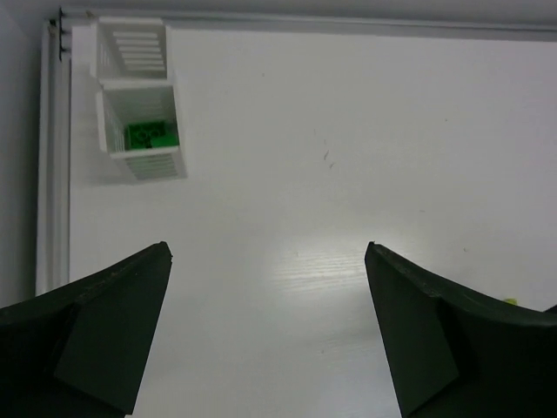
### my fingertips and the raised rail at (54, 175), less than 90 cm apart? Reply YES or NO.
YES.

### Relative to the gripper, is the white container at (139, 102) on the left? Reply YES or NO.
YES.

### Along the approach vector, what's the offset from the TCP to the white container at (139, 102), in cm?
27.3

